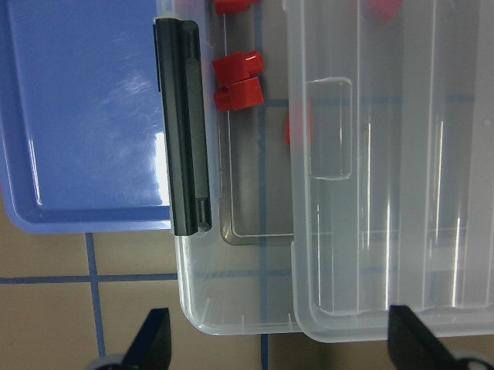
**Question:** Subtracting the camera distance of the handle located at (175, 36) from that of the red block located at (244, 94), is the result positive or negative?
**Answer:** positive

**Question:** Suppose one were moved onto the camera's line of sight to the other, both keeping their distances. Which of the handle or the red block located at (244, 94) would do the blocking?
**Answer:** the handle

